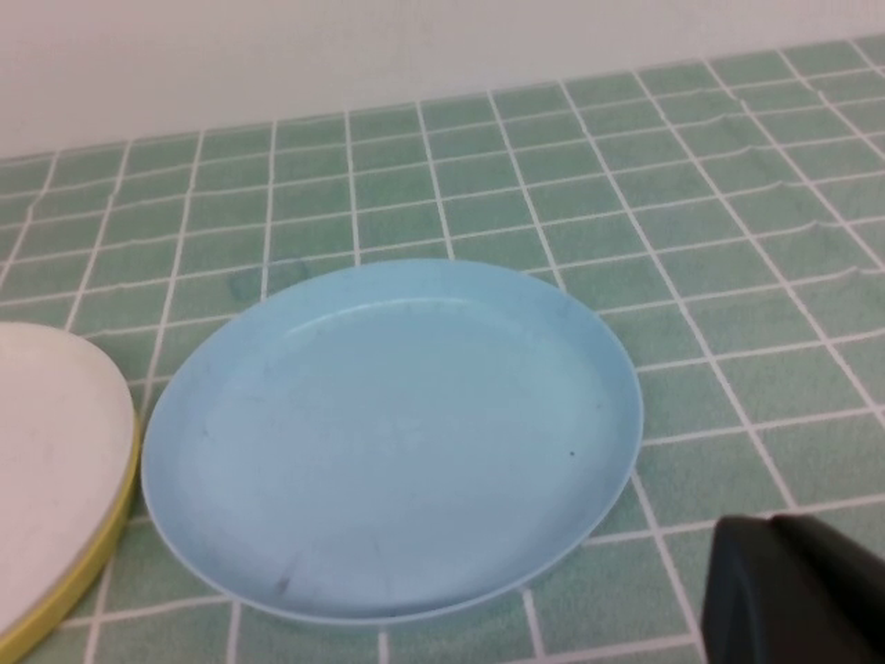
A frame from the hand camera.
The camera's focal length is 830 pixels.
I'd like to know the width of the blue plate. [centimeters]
Around 19.0 centimetres across.
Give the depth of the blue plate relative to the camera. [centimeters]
Approximately 33.3 centimetres.
